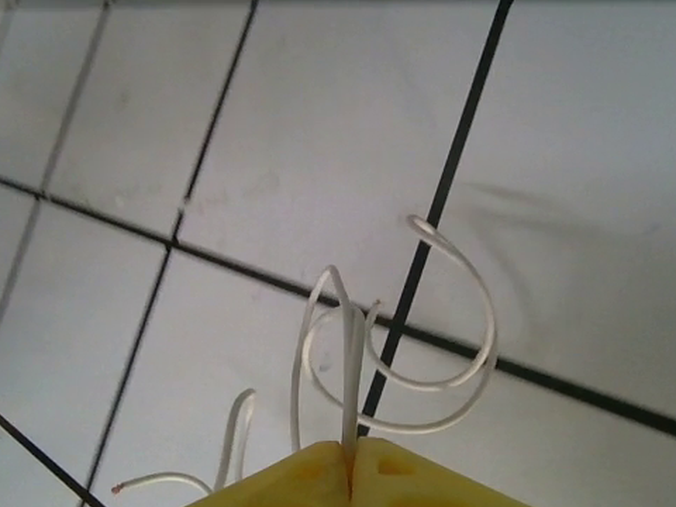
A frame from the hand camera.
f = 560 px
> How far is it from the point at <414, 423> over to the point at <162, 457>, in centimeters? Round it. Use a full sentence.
The straight-line distance between the point at <414, 423> and the point at <162, 457> is 10 cm.
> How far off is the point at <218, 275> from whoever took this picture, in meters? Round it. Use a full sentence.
The distance from the camera to the point at <218, 275> is 0.19 m.
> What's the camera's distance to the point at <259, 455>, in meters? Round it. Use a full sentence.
Along the camera's viewing axis, the point at <259, 455> is 0.17 m out.
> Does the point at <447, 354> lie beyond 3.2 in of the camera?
Yes
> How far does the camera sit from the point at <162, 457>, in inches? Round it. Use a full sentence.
Relative to the camera, the point at <162, 457> sits at a depth of 7 in.
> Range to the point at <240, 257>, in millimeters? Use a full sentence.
The point at <240, 257> sits 191 mm from the camera.
